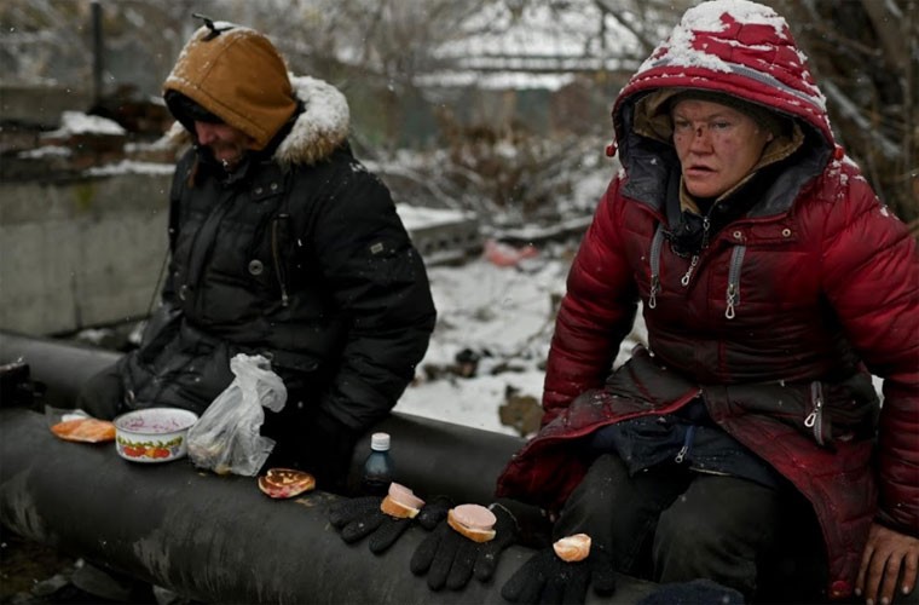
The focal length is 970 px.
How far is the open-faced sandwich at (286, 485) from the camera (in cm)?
263.5
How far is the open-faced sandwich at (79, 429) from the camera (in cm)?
302.7
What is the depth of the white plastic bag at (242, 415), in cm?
279.7
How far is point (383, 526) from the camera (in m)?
2.389
